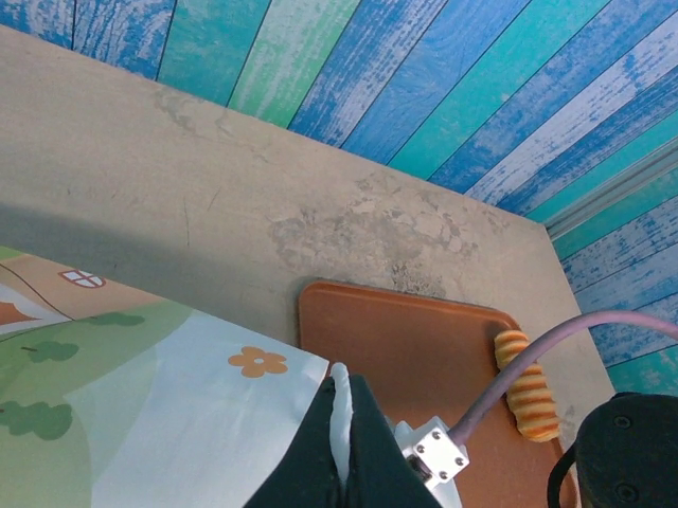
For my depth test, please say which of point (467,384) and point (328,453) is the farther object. Point (467,384)
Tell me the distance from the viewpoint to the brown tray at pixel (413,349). 0.512 meters
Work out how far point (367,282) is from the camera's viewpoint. 0.534 meters
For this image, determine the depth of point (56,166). 0.395 meters
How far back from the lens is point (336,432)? 0.068 meters
